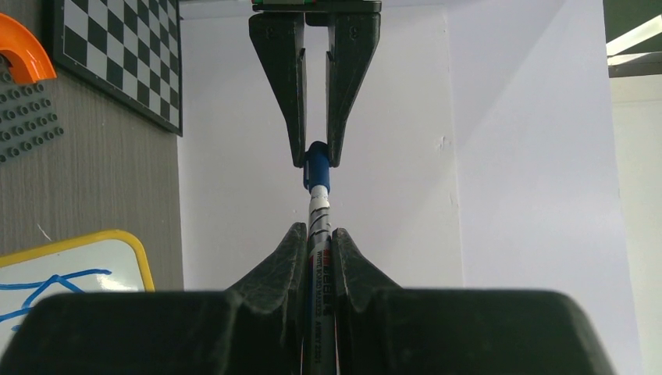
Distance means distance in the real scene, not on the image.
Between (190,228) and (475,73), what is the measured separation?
69.1 centimetres

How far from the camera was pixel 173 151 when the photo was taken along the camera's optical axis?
0.677 metres

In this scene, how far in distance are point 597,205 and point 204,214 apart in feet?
2.730

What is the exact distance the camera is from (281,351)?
0.203ft

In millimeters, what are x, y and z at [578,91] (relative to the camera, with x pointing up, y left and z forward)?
(215, -541, 718)

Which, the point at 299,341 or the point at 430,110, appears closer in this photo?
the point at 299,341

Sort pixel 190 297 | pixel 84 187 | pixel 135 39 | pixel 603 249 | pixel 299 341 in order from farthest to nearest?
pixel 603 249 > pixel 135 39 > pixel 84 187 > pixel 299 341 > pixel 190 297

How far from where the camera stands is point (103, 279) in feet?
0.697

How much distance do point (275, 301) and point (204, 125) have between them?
2.358 ft

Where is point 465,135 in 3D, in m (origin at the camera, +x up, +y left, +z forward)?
(0.119, -0.295, 0.715)

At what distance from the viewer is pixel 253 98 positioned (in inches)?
28.51

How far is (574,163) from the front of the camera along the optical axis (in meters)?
0.710

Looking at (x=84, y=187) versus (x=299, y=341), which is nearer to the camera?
(x=299, y=341)

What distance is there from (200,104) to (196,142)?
0.083 meters

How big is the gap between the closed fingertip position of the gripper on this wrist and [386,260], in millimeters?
582

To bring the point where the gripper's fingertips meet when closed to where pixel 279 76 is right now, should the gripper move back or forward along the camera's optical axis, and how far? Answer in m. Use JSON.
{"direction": "forward", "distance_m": 0.021}

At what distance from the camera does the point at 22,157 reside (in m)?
0.338

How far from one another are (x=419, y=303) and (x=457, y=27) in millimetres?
832

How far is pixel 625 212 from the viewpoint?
0.801 m

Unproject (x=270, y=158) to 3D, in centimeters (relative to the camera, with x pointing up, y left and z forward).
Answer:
(6.9, 11.9, 71.7)

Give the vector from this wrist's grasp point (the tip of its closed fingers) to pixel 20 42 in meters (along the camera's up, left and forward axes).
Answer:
(0.161, 0.292, 0.173)

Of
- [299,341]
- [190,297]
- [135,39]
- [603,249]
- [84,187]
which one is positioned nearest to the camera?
[190,297]

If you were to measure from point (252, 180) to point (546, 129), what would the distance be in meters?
0.637

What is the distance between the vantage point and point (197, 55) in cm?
72.9

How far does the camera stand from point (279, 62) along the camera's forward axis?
167mm

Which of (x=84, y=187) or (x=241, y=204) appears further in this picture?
(x=241, y=204)

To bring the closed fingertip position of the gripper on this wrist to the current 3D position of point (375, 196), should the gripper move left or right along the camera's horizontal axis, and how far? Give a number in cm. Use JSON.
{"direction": "right", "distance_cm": 10.6}
